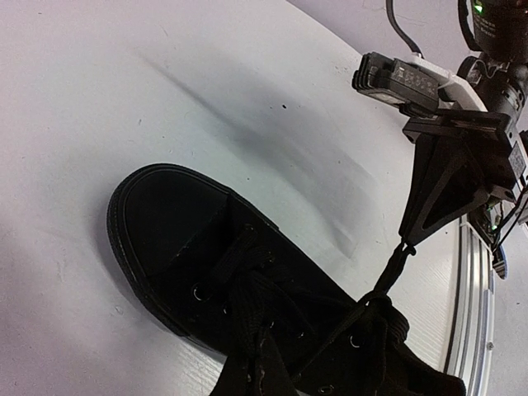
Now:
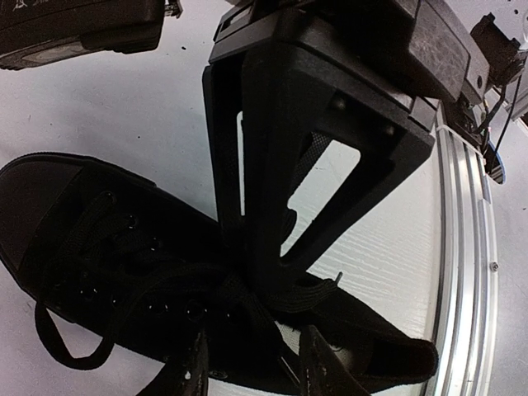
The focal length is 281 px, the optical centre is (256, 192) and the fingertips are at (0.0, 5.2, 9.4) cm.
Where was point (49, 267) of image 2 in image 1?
[199, 281]
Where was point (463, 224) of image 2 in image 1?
[471, 308]
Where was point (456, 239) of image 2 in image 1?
[465, 319]
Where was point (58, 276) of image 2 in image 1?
[207, 291]
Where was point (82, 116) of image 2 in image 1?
[195, 140]
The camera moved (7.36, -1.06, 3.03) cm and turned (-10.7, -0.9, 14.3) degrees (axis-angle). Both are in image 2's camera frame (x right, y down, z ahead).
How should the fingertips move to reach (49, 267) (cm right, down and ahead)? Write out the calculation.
Match in image 1: (199, 281)
Lens distortion: too large to triangulate
Estimated depth ≈ 9.7 cm
Right of the camera ≈ -9.1 cm
Down from the camera ≈ 3.3 cm
From the fingertips = (right, down, depth) − fingertips = (-9.1, 3.3, 9.7) − (0.0, 5.2, 9.4) = (-9.1, -1.9, 0.3) cm
Between the fingers? no
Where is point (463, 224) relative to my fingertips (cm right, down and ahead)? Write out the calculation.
Match in image 1: (471, 308)
Lens distortion: too large to triangulate
Estimated depth ≈ 23.3 cm
Right of the camera ≈ 21.1 cm
Down from the camera ≈ 3.3 cm
From the fingertips = (right, down, depth) − fingertips = (21.1, 3.3, 23.3) − (0.0, 5.2, 9.4) = (21.1, -1.9, 13.9) cm
Between the fingers? no
